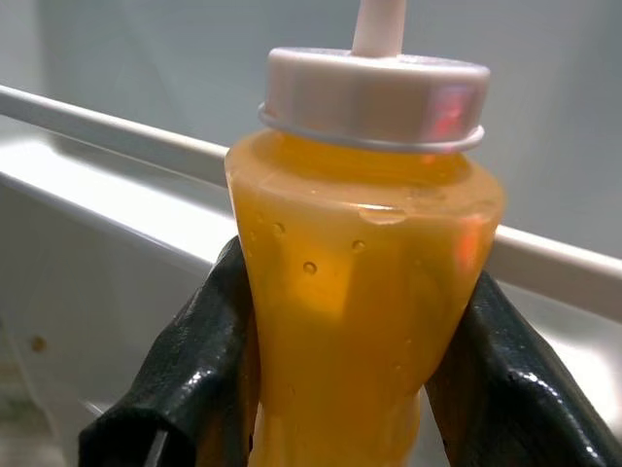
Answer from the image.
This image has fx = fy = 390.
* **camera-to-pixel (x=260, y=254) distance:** 6.3 centimetres
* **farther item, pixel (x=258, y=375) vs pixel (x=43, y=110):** pixel (x=43, y=110)
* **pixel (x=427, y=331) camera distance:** 6.3 centimetres
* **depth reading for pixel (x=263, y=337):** 6.8 centimetres
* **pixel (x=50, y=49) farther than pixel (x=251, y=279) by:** 18.4 centimetres
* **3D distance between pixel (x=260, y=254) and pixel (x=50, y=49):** 27.2 centimetres
